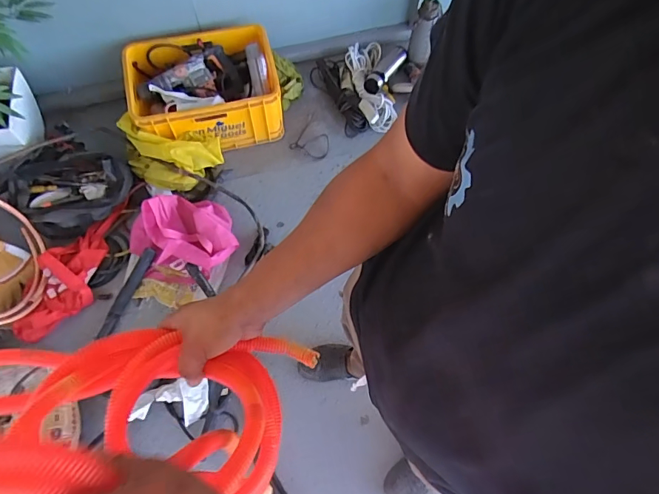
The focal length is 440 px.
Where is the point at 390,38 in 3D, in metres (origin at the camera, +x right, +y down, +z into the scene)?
(0.234, -0.795, 1.694)

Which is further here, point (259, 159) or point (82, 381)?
point (259, 159)

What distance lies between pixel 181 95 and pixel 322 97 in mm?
501

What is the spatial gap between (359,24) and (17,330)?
154.1 cm

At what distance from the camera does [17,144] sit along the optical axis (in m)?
1.411

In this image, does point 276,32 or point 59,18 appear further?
point 276,32

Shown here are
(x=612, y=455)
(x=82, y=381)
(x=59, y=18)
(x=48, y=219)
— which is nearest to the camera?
(x=612, y=455)

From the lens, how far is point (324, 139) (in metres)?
1.604

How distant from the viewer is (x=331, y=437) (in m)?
1.309

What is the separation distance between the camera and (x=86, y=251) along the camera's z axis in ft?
4.641

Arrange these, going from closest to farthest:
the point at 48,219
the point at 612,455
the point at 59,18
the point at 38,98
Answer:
the point at 612,455 → the point at 59,18 → the point at 48,219 → the point at 38,98

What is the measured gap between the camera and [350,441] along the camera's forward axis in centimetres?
129.9

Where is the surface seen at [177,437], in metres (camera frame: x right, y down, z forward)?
(-0.432, 0.539, 1.242)

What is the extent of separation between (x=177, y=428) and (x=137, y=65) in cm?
119.3

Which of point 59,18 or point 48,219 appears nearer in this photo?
point 59,18

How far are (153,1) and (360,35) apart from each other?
750 mm

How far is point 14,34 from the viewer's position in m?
1.222

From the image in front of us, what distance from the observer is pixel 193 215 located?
141.3cm

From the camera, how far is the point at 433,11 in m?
1.501

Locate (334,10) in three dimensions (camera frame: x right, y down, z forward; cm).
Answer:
(1.8, -82.9, 155.8)

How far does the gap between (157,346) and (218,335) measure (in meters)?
0.079

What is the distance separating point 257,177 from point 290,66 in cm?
47.8

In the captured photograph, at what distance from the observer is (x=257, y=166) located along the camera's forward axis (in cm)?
159.3
